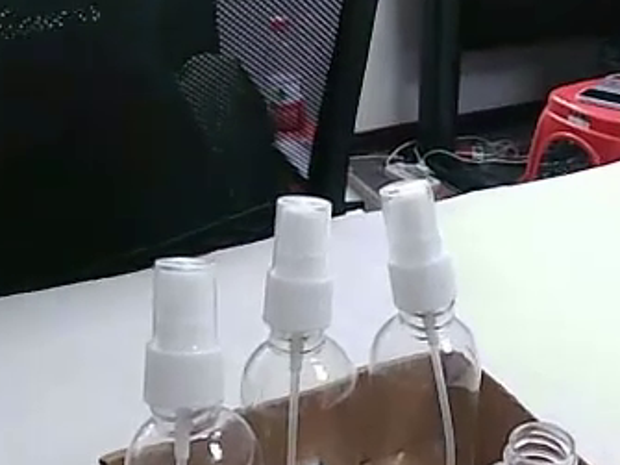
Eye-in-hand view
What is the depth value of the surface at (86, 378) in m? Format: JSON
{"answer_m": 0.434}

How far from the camera would you say the surface at (298, 297) is in m? Format: JSON
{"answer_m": 0.269}

What's the distance from my viewpoint to the surface at (508, 4) in m? Format: JSON
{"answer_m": 2.595}

Is it more than 0.4m from the camera to the surface at (84, 156)? Format: JSON
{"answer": true}

Which of the two, the surface at (408, 141) or the surface at (408, 362), is further from the camera? Format: JSON
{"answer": "surface at (408, 141)"}

Report the depth value at the surface at (535, 139). Give it in m. Format: JSON
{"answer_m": 2.129}

